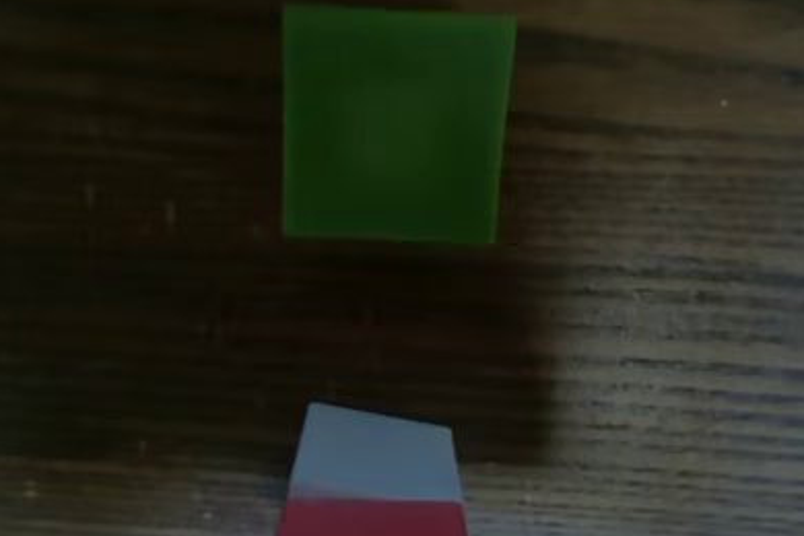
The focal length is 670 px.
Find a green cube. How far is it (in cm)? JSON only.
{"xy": [396, 73], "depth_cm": 7.5}
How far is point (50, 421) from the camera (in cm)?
12.0
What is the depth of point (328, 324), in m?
0.113
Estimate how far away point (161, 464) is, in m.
0.123
